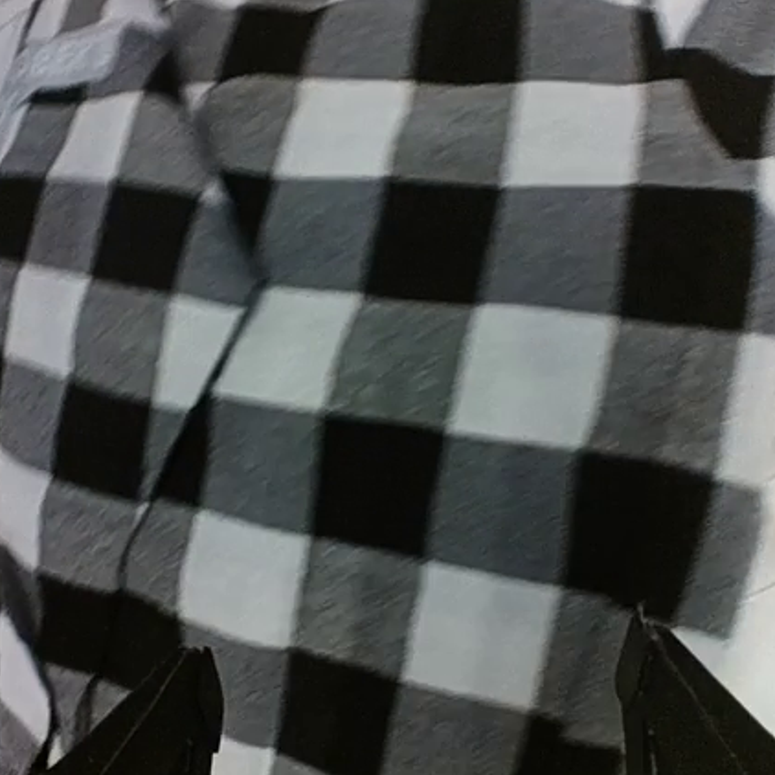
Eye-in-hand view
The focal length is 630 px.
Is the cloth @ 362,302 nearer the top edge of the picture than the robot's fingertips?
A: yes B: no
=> A: yes
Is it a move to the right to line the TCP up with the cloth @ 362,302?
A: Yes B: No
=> B: No
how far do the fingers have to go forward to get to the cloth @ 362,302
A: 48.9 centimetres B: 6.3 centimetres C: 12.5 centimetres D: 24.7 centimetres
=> C: 12.5 centimetres
